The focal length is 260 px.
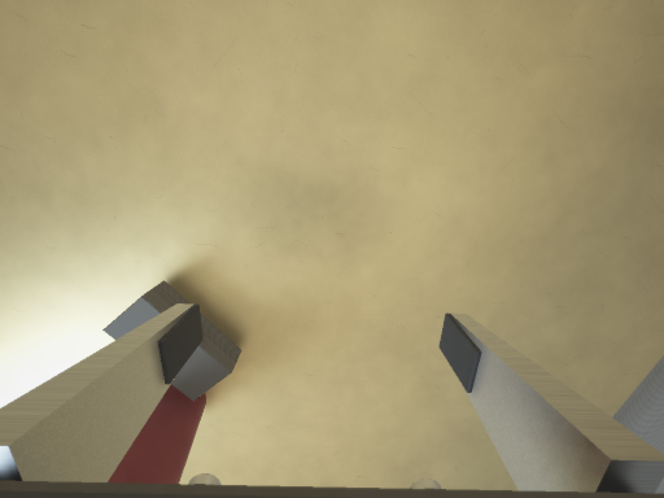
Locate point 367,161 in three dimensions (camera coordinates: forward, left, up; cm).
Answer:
(17.5, -2.4, 5.9)

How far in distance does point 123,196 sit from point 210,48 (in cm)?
11.1

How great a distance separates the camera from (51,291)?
193 mm

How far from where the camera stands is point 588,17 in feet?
0.513

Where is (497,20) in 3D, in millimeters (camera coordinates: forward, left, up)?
(155, -99, 137)

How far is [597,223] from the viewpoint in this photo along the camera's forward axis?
7.67 inches

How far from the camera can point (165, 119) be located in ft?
0.534

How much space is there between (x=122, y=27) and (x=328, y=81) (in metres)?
0.121

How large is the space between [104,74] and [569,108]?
0.295 meters

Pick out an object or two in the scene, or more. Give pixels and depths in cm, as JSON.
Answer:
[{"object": "cup", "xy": [162, 441], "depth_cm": 16.8}, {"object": "block", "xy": [205, 358], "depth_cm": 18.5}]

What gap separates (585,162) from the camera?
0.181 meters

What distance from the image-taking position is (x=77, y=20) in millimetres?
147

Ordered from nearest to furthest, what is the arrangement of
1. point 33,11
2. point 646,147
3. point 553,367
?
1. point 33,11
2. point 646,147
3. point 553,367

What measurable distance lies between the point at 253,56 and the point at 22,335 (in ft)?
0.893

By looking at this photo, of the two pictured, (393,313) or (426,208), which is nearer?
(426,208)

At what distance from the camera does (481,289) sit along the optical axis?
20.7cm

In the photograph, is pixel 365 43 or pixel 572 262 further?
pixel 572 262

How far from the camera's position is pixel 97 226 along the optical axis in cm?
18.0
